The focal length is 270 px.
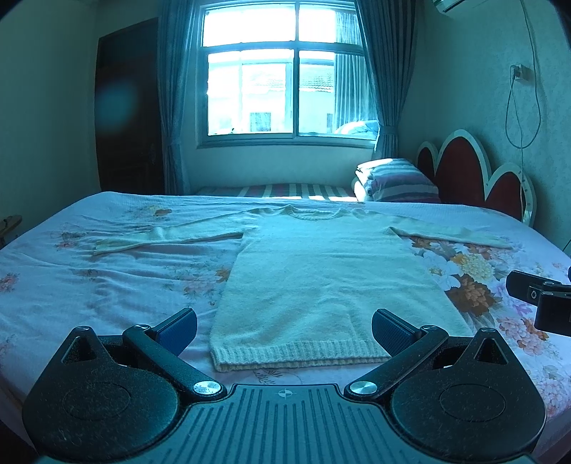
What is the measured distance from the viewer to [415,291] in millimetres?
410

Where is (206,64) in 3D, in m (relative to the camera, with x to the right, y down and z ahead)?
(-0.738, -1.692, 1.959)

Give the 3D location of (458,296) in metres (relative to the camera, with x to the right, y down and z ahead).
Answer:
(0.304, 0.086, 0.398)

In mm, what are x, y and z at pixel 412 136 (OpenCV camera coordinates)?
(1141, -1009, 2086)

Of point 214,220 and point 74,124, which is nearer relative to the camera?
point 214,220

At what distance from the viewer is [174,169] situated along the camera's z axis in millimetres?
2151

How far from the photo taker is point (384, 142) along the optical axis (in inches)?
82.72

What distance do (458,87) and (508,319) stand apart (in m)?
1.941

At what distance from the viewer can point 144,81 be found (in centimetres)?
188.6

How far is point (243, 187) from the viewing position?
2345mm

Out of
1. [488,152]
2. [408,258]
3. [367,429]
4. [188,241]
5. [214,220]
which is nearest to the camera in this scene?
[367,429]

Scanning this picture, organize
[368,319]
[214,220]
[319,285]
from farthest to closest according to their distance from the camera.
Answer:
[214,220] > [319,285] > [368,319]

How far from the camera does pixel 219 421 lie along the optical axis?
4.9cm

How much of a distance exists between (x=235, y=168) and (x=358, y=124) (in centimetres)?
122.5

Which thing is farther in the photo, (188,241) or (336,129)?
(336,129)

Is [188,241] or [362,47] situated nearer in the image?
[188,241]

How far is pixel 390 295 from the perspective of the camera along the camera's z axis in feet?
1.320

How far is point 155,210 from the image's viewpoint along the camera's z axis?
0.803 m

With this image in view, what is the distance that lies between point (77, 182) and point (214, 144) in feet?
5.029

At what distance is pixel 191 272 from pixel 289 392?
447mm

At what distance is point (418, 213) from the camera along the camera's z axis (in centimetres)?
79.7

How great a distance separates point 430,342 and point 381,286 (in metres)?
0.362

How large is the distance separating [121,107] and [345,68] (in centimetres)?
218.5
